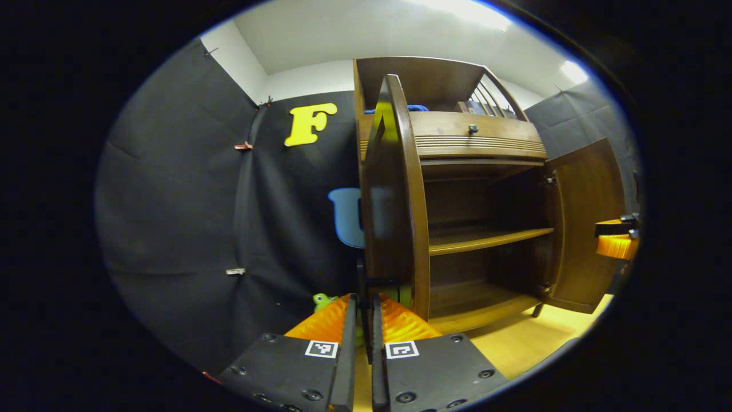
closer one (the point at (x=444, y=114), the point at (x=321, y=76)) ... point at (x=444, y=114)
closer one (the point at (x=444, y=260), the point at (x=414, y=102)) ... point at (x=444, y=260)
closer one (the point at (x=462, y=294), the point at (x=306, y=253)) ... point at (x=462, y=294)
